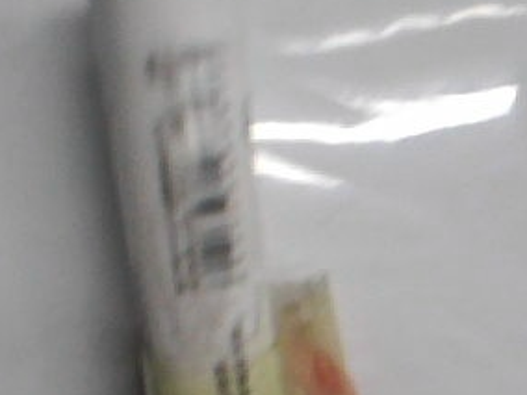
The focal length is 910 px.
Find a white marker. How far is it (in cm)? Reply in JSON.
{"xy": [169, 60], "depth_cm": 9.0}
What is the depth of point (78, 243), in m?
0.125
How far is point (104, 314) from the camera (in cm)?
12.8
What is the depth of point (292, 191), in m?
0.126
